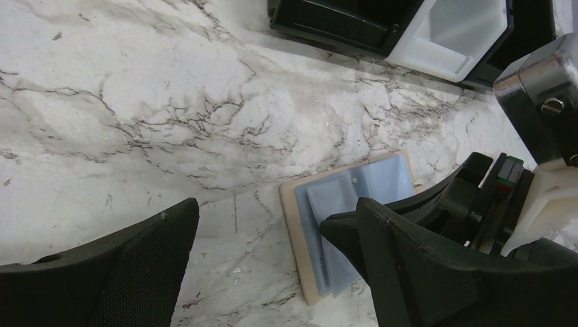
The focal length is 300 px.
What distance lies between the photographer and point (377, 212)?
0.119m

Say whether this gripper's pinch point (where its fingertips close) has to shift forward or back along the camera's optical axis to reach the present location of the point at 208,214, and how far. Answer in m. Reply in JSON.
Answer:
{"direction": "forward", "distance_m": 0.064}

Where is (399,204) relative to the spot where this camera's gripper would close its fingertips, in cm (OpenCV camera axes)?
(7.6, 0.5, 4.1)

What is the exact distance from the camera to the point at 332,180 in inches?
10.51

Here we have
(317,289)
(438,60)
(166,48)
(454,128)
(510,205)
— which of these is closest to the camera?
(510,205)

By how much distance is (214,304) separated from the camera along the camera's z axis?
21.1 centimetres

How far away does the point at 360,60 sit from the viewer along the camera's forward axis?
0.299 metres

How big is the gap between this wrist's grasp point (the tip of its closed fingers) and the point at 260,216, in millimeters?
88

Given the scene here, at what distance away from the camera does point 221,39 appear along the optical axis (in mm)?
227

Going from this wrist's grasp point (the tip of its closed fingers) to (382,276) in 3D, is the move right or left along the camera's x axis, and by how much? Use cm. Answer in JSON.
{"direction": "right", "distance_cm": 4.2}

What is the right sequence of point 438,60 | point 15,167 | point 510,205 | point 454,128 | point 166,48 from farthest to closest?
point 454,128
point 438,60
point 166,48
point 15,167
point 510,205

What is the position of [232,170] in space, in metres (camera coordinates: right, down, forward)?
(-0.045, 0.003, 0.224)

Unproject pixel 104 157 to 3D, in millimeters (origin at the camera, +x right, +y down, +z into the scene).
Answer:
(-117, -6, 184)

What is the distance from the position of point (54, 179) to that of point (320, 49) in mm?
228

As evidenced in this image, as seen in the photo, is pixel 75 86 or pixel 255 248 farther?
pixel 255 248

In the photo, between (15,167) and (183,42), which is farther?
(183,42)

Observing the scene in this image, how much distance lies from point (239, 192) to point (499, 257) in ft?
0.585

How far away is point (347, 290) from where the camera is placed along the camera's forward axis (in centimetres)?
27.2

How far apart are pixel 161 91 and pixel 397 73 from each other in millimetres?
245

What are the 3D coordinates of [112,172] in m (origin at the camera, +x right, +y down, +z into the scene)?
(-0.113, 0.003, 0.185)

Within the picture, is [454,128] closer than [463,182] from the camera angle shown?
No

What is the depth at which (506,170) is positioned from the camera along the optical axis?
14.2 centimetres

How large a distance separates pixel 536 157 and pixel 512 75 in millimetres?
32

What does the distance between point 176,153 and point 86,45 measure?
8.5 centimetres

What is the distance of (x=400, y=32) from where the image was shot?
0.846 ft

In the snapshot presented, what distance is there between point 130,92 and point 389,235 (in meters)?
0.182

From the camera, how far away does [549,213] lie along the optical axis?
0.106m
